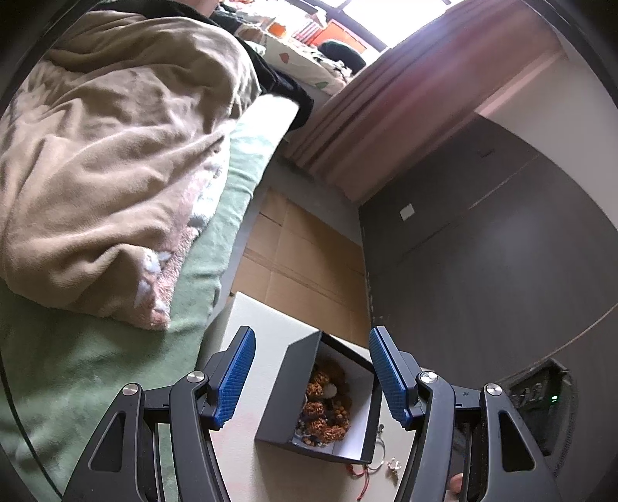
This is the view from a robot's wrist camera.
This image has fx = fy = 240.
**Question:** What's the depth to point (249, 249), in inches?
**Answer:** 35.4

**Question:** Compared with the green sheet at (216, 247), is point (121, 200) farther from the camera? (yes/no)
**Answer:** No

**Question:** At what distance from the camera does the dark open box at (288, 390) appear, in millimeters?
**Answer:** 195

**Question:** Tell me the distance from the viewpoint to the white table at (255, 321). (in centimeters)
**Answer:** 25.1

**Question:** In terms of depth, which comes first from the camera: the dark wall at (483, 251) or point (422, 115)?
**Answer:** dark wall at (483, 251)

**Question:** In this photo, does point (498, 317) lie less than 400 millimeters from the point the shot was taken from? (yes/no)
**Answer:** No

